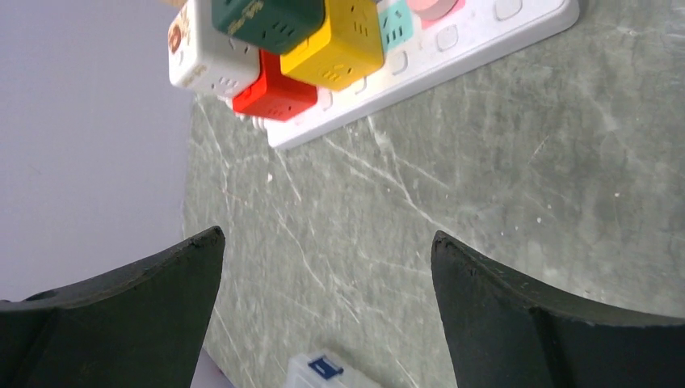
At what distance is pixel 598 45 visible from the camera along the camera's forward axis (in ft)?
0.676

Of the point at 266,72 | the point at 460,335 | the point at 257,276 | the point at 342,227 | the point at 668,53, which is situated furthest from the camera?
the point at 257,276

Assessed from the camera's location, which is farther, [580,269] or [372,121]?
[372,121]

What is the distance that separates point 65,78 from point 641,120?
65.0 cm

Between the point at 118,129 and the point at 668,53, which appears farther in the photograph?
the point at 118,129

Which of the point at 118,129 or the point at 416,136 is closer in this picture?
the point at 416,136

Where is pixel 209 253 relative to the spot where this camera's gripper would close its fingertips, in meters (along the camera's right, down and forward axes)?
(-0.044, 0.004, -0.018)

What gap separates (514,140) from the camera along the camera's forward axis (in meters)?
0.240

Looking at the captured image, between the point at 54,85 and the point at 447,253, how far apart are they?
59.9 cm

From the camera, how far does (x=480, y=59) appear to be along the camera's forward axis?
0.243 meters

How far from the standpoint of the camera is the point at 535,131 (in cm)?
23.0

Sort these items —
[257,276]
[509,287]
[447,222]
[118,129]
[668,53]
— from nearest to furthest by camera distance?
[509,287] → [668,53] → [447,222] → [257,276] → [118,129]

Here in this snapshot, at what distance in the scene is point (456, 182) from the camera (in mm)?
270

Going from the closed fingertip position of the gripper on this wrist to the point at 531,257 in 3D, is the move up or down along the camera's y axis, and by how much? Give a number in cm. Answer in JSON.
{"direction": "down", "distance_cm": 2.4}

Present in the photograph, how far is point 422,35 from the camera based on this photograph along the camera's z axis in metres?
0.256

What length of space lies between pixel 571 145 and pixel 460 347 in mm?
168

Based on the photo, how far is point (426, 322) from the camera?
0.949ft

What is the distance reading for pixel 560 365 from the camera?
0.202ft

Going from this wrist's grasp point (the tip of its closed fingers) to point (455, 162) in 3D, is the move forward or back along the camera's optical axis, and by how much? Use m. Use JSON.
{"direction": "forward", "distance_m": 0.122}

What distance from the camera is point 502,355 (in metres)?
0.083

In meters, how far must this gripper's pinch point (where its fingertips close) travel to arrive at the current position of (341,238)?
0.212

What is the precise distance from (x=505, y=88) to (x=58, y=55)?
0.577 m

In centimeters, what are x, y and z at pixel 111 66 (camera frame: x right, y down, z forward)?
(-35.3, -19.8, 52.8)

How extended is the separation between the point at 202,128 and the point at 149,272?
54.7cm

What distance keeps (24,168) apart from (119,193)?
0.124m

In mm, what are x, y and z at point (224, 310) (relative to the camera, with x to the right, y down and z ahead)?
(-183, 179, 542)

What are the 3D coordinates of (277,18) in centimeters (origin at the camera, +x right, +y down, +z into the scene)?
(-4.2, -11.6, 22.6)
